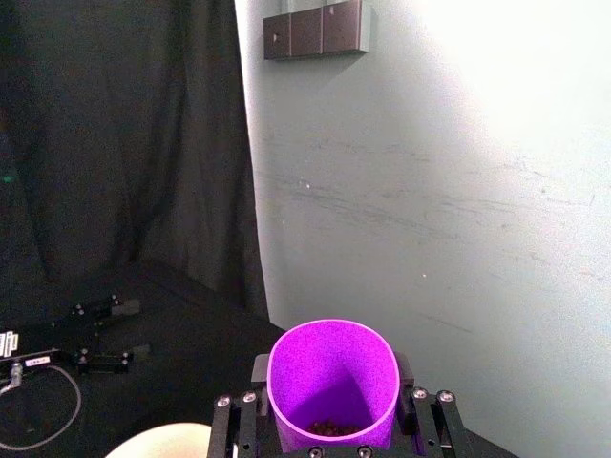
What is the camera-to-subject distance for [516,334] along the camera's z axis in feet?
2.20

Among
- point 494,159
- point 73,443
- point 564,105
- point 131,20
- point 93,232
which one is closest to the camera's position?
point 73,443

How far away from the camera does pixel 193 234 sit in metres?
0.99

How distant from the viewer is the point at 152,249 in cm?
95.4

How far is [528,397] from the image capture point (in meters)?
0.69

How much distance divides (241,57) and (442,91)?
0.53m

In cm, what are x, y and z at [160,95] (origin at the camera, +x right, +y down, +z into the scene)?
(-33.0, -30.7, 85.7)

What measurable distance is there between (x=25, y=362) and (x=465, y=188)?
2.237 ft

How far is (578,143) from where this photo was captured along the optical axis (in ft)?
1.80

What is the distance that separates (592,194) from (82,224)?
0.96m

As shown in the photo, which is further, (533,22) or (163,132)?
(163,132)

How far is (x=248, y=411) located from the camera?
13.3 centimetres

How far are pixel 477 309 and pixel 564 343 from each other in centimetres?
14.3

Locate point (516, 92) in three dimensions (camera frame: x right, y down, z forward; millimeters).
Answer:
(333, -217, 586)

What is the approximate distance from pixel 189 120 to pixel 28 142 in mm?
335

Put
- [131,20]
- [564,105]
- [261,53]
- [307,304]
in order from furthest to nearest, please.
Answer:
[307,304] → [261,53] → [131,20] → [564,105]

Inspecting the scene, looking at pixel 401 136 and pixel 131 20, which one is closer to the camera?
pixel 401 136

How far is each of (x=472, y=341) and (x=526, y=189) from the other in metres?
0.31

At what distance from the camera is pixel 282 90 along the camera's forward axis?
0.91 m

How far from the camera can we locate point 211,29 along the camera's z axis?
0.87 metres

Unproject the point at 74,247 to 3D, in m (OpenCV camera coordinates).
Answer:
(-0.509, 0.040, 0.825)

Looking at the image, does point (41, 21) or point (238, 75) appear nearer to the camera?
point (41, 21)

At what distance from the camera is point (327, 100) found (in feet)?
2.71
